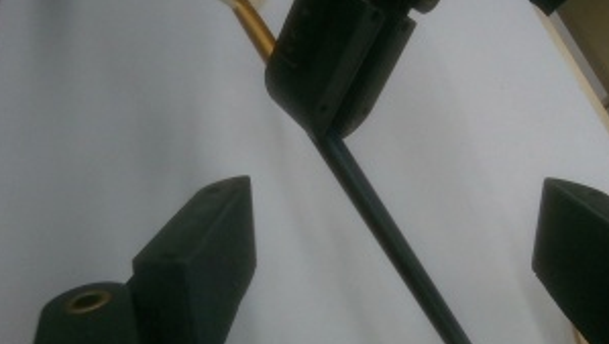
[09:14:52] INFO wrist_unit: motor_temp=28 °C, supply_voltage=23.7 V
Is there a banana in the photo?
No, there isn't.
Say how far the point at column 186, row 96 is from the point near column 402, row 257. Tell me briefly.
0.132 m or so.
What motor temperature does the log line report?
The log line reports a motor temperature of 28 °C.
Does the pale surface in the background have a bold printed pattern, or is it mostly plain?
It is mostly plain, with only soft, faint shading.
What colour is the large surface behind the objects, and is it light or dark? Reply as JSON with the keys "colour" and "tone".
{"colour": "pale grey", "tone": "light"}
